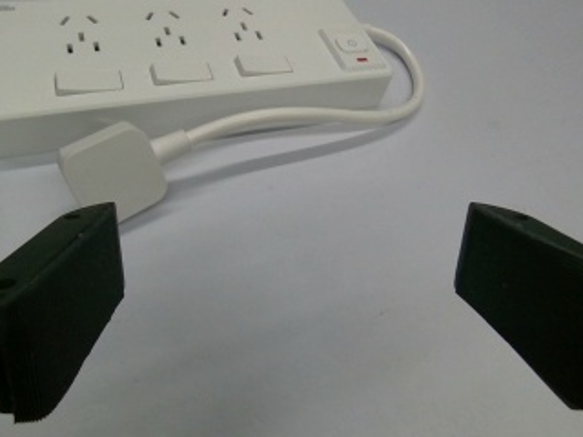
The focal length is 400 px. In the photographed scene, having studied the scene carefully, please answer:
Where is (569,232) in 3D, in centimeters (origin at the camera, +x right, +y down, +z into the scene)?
(14.7, 0.7, 22.0)

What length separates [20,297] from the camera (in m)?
0.060

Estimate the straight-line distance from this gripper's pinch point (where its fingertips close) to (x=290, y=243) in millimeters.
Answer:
70

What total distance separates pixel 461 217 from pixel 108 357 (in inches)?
7.10

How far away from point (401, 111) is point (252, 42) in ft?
0.307

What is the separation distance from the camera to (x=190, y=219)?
177mm

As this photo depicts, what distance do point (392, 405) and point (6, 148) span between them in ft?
0.649

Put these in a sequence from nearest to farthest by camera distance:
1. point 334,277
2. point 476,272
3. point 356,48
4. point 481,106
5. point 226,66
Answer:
point 476,272, point 334,277, point 226,66, point 356,48, point 481,106

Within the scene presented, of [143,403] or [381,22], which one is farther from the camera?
[381,22]

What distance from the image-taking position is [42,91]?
168mm

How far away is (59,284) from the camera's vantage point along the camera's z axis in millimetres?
70

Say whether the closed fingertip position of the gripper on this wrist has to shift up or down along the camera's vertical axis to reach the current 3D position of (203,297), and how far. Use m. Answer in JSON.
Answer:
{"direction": "down", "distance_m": 0.026}

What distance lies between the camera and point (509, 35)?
32.5 cm

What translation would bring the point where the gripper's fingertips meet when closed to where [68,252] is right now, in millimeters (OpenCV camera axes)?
(-45, 0, -40)

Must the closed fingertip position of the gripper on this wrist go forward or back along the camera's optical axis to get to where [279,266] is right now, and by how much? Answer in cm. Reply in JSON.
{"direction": "forward", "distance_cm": 6.2}

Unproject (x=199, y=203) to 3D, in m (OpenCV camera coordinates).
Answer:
(-0.043, -0.007, 0.183)

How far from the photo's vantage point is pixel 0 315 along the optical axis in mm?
58

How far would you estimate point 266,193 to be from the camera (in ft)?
0.638

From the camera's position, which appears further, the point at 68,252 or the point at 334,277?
the point at 334,277

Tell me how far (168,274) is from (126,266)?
18 mm

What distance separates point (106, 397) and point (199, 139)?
0.108 metres

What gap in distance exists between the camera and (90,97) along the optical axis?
0.172m

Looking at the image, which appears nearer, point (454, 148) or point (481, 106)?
point (454, 148)

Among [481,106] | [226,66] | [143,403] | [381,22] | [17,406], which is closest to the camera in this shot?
[17,406]

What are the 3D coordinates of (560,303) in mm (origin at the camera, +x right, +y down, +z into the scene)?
(50, 16, 77)

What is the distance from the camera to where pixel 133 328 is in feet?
0.485

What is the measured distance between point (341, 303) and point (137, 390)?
88 mm
